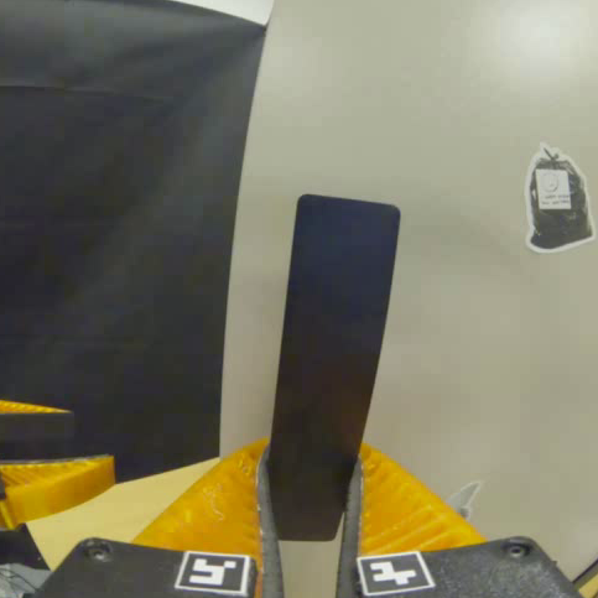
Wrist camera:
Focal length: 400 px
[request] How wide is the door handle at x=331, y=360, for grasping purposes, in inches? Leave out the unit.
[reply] 1.2
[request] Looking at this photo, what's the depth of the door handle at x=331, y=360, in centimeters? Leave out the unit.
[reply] 11.6
